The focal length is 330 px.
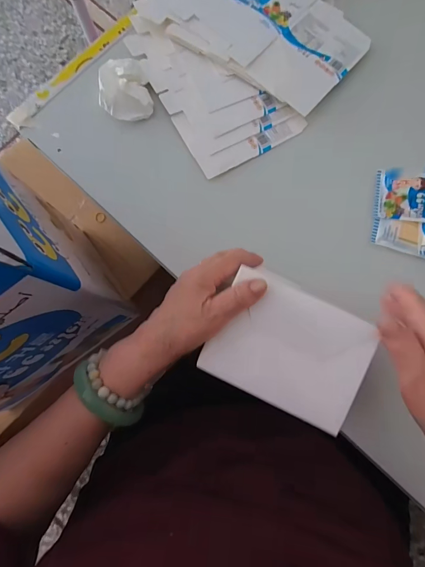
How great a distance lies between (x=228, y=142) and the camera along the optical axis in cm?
43.2

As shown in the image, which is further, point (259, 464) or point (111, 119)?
point (111, 119)

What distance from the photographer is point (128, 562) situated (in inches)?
7.67

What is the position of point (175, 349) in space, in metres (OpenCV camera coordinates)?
(-0.033, 0.058, 0.289)

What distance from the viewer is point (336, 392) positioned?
11.63 inches

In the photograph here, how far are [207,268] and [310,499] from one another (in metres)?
0.224

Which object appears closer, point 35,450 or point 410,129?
point 35,450

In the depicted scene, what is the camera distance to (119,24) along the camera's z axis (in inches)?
18.43

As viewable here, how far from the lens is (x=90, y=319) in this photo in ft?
1.557

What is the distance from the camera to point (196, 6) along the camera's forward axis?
17.59 inches

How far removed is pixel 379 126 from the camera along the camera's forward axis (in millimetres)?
436

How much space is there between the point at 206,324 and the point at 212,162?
23.9 cm

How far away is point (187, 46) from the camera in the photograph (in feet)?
1.461

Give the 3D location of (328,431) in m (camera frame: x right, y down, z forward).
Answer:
(0.103, 0.131, 0.292)

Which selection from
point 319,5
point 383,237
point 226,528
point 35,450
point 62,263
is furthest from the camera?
point 319,5

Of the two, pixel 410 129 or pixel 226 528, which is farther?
pixel 410 129

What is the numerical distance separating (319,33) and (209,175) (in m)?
0.251

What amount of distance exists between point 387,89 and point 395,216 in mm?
181

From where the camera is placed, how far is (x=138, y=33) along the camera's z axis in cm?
45.8

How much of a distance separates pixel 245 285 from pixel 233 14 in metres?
0.395

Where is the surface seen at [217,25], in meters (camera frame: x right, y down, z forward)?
(0.007, -0.346, 0.440)

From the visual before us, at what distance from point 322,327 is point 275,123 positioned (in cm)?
28.9

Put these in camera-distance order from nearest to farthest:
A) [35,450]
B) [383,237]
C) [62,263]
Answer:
[35,450] < [62,263] < [383,237]
